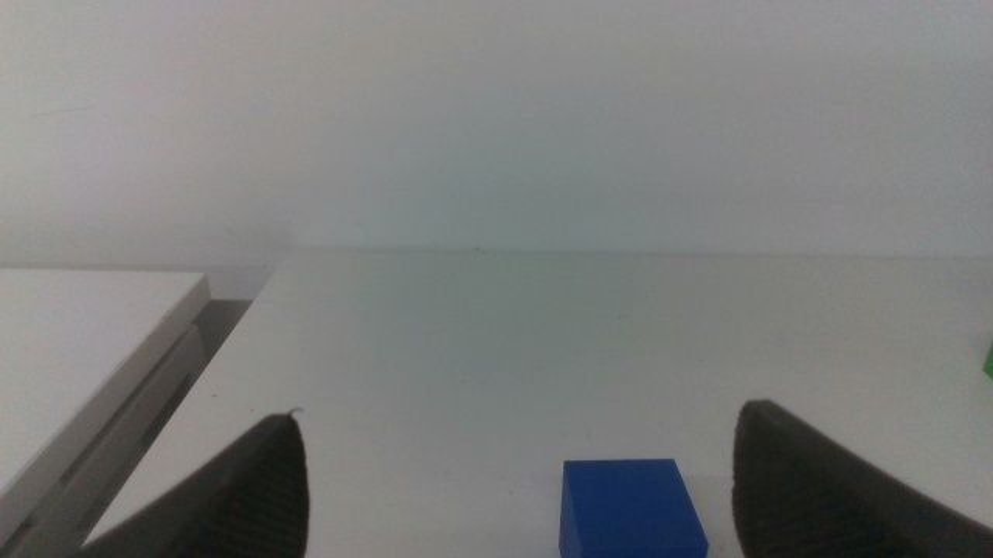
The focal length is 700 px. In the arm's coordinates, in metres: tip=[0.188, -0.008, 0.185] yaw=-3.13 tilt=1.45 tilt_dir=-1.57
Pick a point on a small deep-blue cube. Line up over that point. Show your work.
Small deep-blue cube: at (629, 513)
Going straight down, the gripper lands: below the picture
Error right in the picture: about 0.057 m
Error up in the picture: about 0.119 m
Picture right, in the arm's axes = (cos(yaw), sin(yaw)) = (cos(-3.13), sin(-3.13)) = (-1.000, -0.012)
Picture up, in the arm's axes = (-sin(yaw), cos(yaw)) = (0.012, -1.000)
Move = error right * picture right + error up * picture up = 0.057 * (-1.000, -0.012) + 0.119 * (0.012, -1.000) = (-0.056, -0.120) m
Target = tip + move = (0.188, -0.008) + (-0.056, -0.120) = (0.132, -0.128) m
Distance to move = sqrt((-0.056)^2 + (-0.120)^2) = 0.132 m
Lined up before the move (within 0.02 m)? 0.132 >= 0.02, so no
